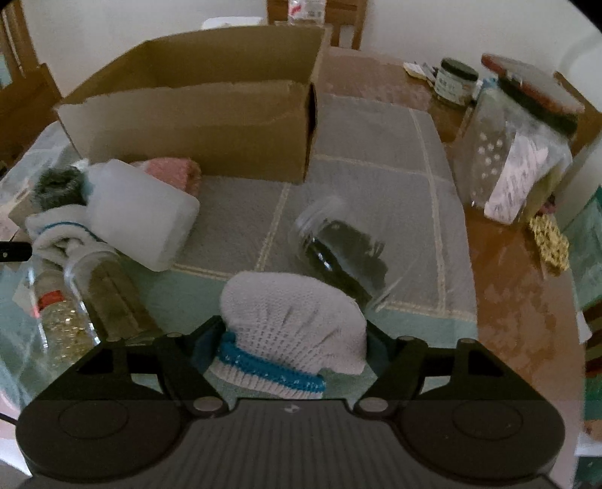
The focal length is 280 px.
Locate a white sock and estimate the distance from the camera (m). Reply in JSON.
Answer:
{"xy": [294, 324], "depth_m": 0.118}

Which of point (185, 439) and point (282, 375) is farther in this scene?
point (282, 375)

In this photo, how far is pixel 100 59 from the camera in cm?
102.7

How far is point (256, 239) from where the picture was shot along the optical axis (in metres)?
0.22

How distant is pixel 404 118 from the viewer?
1.089 feet

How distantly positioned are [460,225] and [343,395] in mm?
189

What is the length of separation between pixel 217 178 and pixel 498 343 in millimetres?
297

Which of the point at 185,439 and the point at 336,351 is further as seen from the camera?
the point at 336,351

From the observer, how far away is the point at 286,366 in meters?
0.12

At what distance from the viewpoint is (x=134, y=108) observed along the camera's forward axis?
0.19 m

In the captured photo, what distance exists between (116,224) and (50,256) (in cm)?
7.4

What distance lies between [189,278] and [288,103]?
0.15 meters

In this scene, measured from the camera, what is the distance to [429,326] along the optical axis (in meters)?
0.18

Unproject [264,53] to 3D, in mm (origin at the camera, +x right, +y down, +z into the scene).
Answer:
(-38, -290, 319)

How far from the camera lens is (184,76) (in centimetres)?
36.1

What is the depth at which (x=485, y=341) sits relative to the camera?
0.579ft

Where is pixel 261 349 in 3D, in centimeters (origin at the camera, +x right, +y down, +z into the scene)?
(-1.3, 3.9, 11.6)

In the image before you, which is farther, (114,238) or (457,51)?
(457,51)
